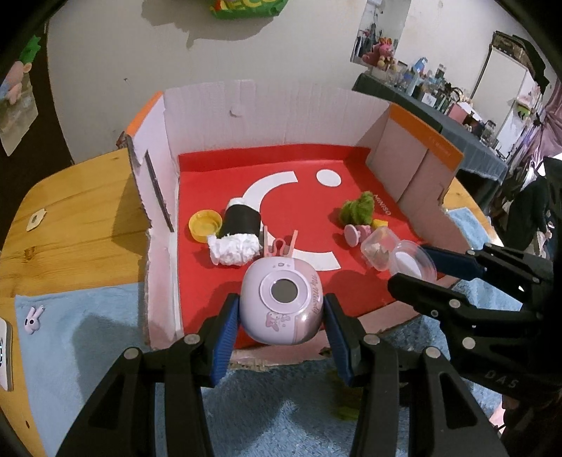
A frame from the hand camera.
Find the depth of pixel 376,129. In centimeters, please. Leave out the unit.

24.3

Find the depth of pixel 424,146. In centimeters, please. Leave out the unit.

18.8

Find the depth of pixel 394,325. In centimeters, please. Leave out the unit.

11.2

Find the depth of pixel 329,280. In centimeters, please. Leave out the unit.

17.4

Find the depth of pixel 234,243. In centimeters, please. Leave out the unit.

15.9

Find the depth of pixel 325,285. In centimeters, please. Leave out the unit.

17.1

